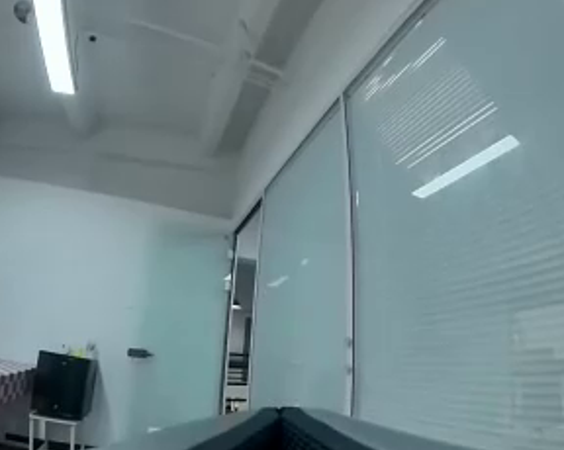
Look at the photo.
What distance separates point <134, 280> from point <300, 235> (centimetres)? 186.8cm
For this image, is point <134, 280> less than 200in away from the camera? yes
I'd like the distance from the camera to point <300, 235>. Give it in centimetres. 160.0cm
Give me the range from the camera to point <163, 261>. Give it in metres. 2.785m
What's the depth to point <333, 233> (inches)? 50.6in
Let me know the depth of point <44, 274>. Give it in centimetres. 229.1cm
